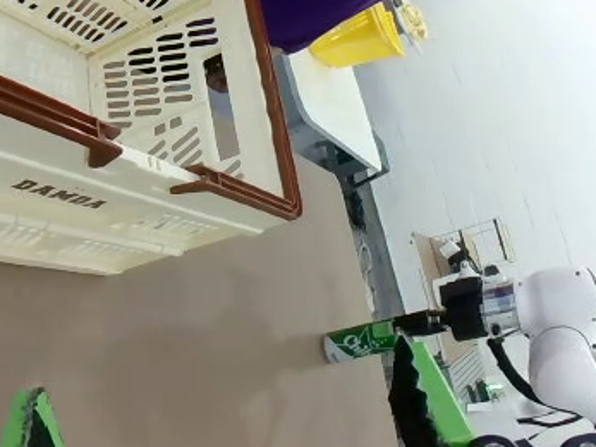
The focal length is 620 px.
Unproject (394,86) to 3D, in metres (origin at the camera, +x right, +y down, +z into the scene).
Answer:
(0.796, -1.110, 4.968)

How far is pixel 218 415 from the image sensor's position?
2.212ft

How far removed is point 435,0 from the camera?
4825 millimetres

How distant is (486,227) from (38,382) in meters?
2.867

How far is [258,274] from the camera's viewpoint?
0.862 meters

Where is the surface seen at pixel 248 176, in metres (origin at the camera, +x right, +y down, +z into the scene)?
(-0.042, -0.040, 0.523)

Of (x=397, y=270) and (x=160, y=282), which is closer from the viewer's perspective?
(x=160, y=282)

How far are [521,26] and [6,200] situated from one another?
481.2 cm

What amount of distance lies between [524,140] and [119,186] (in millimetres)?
4523

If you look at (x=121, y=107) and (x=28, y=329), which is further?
(x=121, y=107)

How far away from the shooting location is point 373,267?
465.6cm

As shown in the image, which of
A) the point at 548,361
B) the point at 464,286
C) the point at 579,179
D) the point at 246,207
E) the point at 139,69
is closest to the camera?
the point at 246,207

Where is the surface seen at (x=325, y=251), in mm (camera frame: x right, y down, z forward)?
(51, 52, 1139)

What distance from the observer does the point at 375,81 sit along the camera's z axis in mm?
5040

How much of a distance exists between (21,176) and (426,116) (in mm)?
4742

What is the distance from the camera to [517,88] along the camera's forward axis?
14.728 feet

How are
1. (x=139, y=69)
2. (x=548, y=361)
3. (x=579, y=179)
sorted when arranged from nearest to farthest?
(x=139, y=69)
(x=548, y=361)
(x=579, y=179)

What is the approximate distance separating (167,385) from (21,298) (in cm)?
19.9

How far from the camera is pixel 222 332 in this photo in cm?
73.5

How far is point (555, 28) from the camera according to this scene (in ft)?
14.317

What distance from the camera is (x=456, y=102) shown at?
4716mm

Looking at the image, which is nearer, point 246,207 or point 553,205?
point 246,207

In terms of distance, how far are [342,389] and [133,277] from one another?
0.531m
